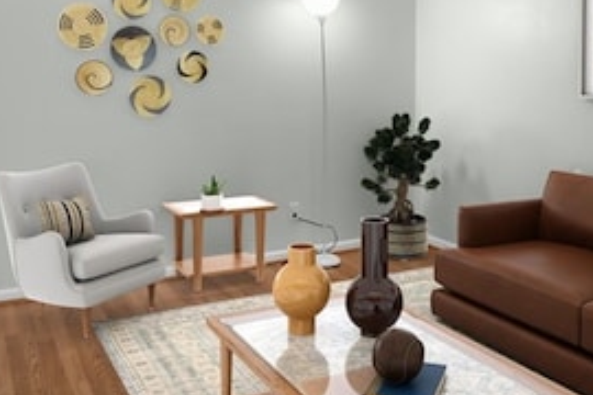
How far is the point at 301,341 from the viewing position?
8.50ft

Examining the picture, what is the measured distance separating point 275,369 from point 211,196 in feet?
7.59

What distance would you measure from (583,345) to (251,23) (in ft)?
10.2

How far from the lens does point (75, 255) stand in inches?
147

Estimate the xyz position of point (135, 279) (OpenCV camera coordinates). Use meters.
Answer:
(-0.85, 0.42, 3.95)

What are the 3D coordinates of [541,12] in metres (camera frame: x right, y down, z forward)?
(1.58, -1.19, 4.26)

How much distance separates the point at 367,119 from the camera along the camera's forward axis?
17.9 ft

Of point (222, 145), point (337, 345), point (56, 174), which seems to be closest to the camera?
point (337, 345)

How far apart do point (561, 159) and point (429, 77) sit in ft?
4.96

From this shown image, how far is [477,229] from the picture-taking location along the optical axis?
12.4ft

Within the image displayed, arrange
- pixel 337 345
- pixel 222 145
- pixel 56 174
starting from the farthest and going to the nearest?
pixel 222 145
pixel 56 174
pixel 337 345

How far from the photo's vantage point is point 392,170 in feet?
16.8

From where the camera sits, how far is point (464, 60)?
197 inches

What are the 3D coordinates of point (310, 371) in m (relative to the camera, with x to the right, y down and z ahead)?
(0.06, 0.55, 2.34)

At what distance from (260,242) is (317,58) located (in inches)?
58.5

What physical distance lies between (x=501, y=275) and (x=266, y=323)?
48.0 inches

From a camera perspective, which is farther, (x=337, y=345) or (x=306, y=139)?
(x=306, y=139)

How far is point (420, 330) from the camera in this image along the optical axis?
2.70 metres

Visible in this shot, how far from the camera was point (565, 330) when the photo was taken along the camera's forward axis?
2974 millimetres

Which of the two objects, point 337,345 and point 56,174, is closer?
point 337,345

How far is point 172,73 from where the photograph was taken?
4.70m

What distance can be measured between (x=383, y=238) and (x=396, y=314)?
0.27m
